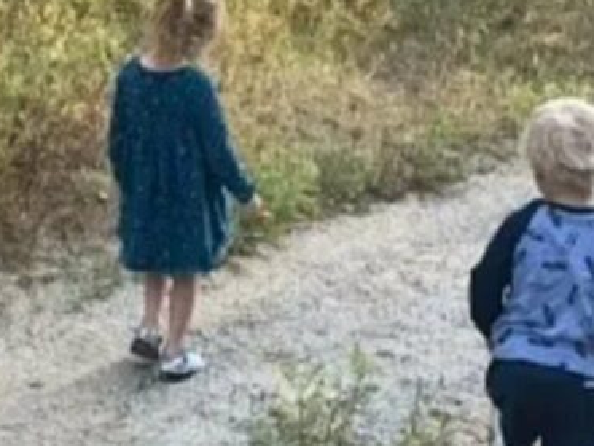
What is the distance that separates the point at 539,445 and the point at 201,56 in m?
1.74

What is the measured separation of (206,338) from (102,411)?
0.87 m

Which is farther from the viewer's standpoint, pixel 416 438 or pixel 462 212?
pixel 462 212

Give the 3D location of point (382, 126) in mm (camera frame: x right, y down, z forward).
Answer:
(444, -498, 9718)

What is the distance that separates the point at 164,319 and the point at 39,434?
1.04 metres

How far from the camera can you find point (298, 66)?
9.92 m

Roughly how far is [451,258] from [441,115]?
6.36 ft

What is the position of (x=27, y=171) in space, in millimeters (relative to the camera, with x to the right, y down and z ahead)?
(-1131, -218, 7817)

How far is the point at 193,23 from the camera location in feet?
20.4

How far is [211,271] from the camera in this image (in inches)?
272

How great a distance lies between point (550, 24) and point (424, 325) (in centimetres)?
511

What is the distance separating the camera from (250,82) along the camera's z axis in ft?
31.2

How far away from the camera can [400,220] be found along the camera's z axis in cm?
876

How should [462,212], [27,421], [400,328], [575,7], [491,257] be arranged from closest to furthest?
[491,257] < [27,421] < [400,328] < [462,212] < [575,7]

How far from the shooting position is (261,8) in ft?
33.1

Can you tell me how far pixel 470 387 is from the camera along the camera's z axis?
6692 millimetres

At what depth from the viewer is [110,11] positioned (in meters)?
9.51

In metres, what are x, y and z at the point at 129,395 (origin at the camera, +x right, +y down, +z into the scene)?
(-0.57, 0.59, 6.37)

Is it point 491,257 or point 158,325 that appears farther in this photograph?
point 158,325

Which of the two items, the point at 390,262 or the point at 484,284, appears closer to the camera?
the point at 484,284

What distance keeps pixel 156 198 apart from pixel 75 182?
1.70m

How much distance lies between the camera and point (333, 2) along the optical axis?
1083 centimetres

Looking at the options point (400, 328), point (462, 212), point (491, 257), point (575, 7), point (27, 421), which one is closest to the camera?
point (491, 257)
